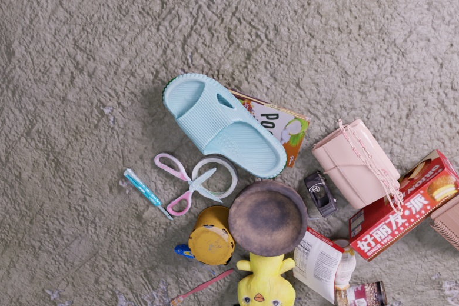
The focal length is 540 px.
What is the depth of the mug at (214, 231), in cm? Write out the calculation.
Opposite edges: (211, 206), (211, 265)
Actual span across the view ≈ 12.7 cm
Span in the image = 265 − 206 = 59 px
Depth = focal length × actual span / span in the image = 540 × 12.7 / 59 = 116.2 cm
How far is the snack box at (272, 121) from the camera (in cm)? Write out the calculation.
Opposite edges: (231, 90), (290, 167)
Actual span across the view ≈ 19.2 cm
Span in the image = √((290 − 231)² + (167 − 90)²) = 97 px
Depth = focal length × actual span / span in the image = 540 × 19.2 / 97 = 106.9 cm
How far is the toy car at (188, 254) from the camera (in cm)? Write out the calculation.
Opposite edges: (173, 249), (214, 272)
Actual span across the view ≈ 10.6 cm
Span in the image = √((214 − 173)² + (272 − 249)²) = 47 px
Depth = focal length × actual span / span in the image = 540 × 10.6 / 47 = 121.8 cm
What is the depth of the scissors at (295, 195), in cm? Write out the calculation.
Opposite edges: (252, 184), (320, 219)
Actual span across the view ≈ 16.3 cm
Span in the image = √((320 − 252)² + (219 − 184)²) = 76 px
Depth = focal length × actual span / span in the image = 540 × 16.3 / 76 = 115.8 cm
